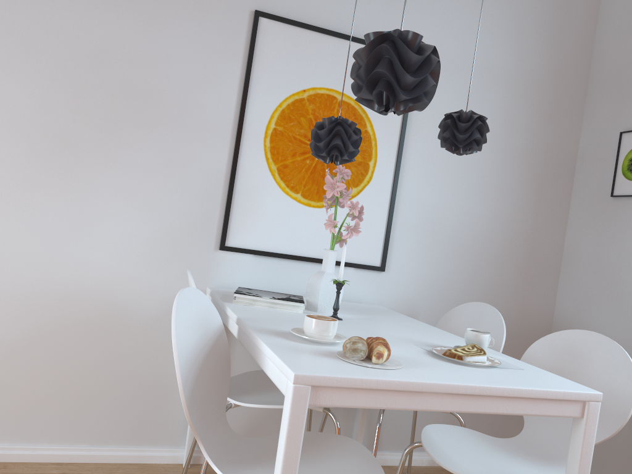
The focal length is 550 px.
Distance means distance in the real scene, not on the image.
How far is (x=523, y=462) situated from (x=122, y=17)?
2.20 metres

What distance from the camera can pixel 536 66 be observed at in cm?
284

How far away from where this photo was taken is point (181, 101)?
2.30 m

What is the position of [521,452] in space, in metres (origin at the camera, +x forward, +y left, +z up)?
(1.83, -0.75, -0.74)

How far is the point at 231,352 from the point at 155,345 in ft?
1.07

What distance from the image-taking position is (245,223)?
94.6 inches

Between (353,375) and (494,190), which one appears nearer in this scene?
(353,375)

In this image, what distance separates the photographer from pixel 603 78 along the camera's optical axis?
2.85 meters

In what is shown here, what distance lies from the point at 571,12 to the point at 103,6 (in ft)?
7.71

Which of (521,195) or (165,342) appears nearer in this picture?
(165,342)

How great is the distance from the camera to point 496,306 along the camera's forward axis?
9.30 feet

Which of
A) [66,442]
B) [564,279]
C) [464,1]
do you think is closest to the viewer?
[66,442]

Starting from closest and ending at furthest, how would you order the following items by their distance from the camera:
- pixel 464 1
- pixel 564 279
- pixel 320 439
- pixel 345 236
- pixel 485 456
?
pixel 320 439
pixel 485 456
pixel 345 236
pixel 464 1
pixel 564 279

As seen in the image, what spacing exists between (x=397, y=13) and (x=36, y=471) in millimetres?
2495

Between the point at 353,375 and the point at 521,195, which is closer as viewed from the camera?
the point at 353,375

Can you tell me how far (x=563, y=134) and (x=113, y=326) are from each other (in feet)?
8.03

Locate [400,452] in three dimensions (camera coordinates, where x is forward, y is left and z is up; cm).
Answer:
(270, -50, -109)

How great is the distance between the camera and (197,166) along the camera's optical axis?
7.67 feet

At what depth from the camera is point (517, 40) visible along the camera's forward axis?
2800mm

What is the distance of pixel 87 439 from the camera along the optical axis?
2.25 m

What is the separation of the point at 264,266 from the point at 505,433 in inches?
63.2

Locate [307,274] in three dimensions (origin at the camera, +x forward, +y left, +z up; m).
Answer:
(2.51, -0.04, -0.20)

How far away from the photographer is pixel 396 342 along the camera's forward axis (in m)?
1.68
